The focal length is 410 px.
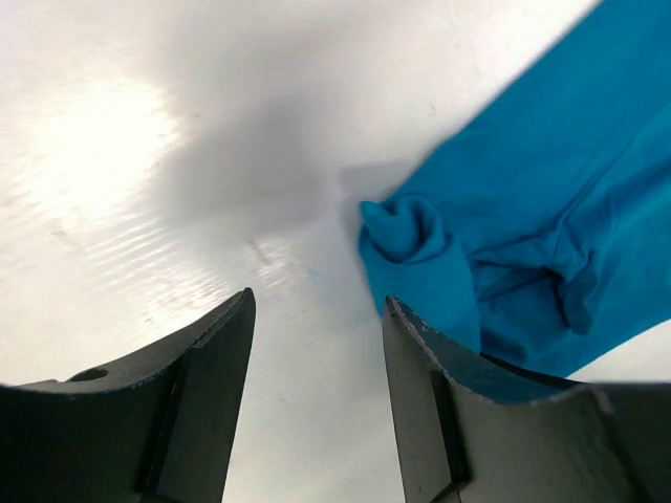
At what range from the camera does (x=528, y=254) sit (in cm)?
24.9

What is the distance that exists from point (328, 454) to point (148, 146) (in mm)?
214

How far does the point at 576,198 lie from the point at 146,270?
0.823 ft

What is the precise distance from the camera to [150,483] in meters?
0.073

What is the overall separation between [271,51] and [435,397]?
16.6cm

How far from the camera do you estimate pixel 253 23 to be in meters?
0.176

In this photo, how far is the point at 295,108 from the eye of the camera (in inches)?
7.61

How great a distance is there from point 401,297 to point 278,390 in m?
0.091

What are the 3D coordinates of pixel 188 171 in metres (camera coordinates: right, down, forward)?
(-0.067, -0.038, 0.189)

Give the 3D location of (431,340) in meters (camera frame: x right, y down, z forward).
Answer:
(0.024, 0.021, 0.100)

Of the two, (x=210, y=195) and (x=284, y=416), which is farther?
(x=284, y=416)

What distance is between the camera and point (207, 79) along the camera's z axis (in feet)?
0.586

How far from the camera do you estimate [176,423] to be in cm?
7.9

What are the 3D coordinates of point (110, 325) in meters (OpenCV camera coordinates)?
(-0.110, 0.035, 0.200)

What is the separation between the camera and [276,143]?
19.6cm

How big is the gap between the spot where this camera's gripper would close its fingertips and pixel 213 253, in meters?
0.079

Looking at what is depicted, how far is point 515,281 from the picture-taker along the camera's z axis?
0.838ft

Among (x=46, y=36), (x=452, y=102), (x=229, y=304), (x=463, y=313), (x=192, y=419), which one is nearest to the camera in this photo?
(x=192, y=419)

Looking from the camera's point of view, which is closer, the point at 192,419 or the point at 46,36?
the point at 192,419

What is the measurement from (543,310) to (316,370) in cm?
15.3

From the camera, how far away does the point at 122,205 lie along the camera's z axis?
18.5 cm

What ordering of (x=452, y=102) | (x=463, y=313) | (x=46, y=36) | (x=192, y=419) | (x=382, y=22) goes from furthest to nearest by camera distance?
(x=463, y=313) > (x=452, y=102) > (x=382, y=22) > (x=46, y=36) > (x=192, y=419)

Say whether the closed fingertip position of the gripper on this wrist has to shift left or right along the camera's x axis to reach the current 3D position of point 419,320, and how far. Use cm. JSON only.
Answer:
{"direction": "right", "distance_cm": 3.0}

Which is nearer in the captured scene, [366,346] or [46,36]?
[46,36]

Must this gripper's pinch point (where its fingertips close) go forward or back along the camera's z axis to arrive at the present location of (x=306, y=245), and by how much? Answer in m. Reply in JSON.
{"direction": "forward", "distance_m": 0.068}

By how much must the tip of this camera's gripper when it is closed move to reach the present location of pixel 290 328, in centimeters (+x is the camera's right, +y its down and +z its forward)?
(-1.8, 2.4, 8.1)

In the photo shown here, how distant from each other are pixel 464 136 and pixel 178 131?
0.146m
